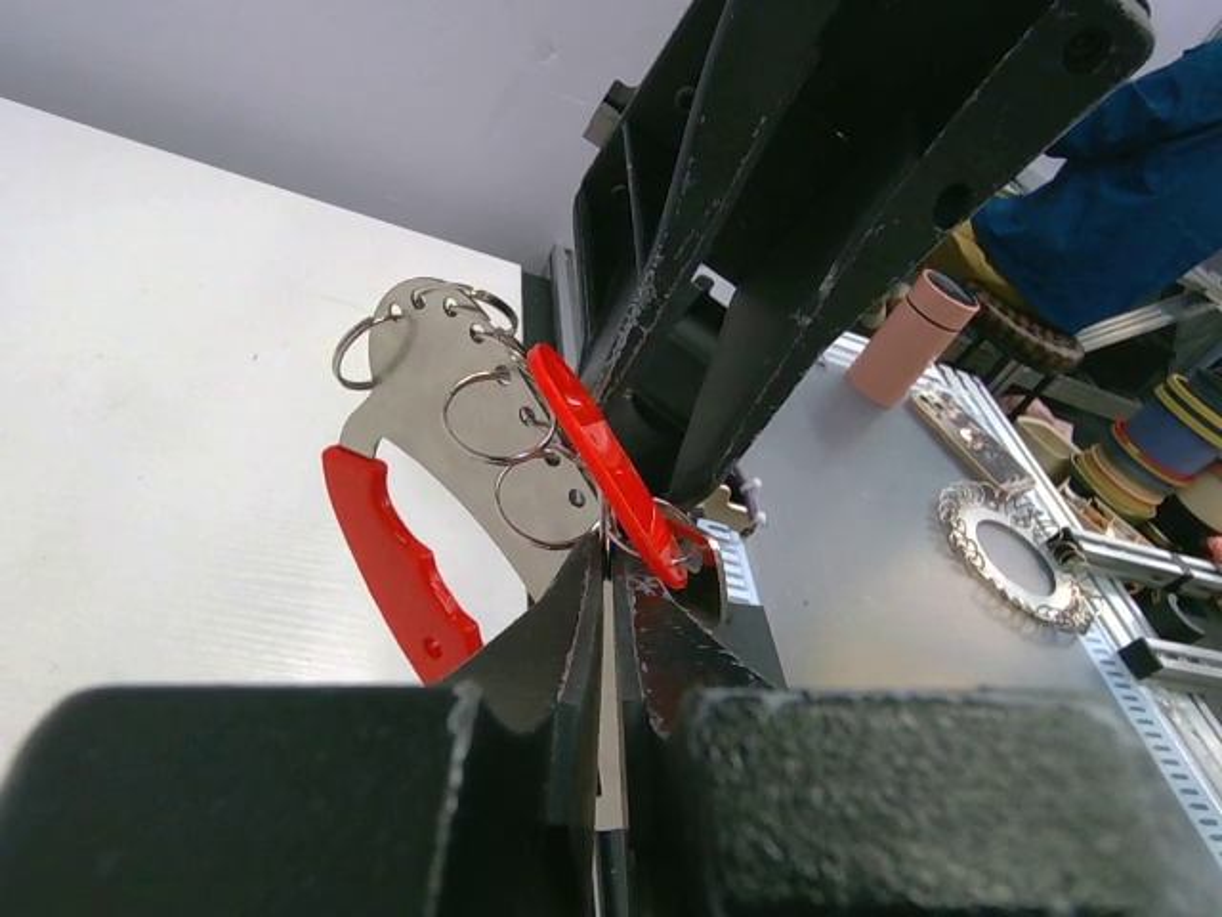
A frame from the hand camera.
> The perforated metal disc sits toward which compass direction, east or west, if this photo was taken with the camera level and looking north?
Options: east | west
east
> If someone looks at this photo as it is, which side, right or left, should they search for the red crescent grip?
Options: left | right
left
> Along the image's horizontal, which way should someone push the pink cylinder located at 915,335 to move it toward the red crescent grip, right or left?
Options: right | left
left
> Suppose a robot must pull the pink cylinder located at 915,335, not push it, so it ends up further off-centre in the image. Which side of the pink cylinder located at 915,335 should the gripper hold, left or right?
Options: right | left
right
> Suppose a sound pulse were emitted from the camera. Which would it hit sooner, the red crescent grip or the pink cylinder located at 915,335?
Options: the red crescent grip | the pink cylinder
the red crescent grip
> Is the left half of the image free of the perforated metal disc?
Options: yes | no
yes
